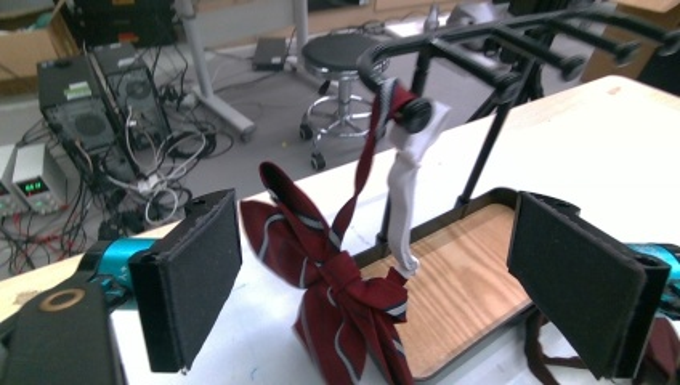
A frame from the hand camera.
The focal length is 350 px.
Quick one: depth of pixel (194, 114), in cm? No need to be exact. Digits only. 166
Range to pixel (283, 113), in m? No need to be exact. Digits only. 1.70
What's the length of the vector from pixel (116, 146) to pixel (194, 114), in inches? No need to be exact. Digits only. 20
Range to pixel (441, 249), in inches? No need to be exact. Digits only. 12
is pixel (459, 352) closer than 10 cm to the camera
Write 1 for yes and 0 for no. 0
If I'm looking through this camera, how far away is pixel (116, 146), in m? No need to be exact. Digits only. 1.22
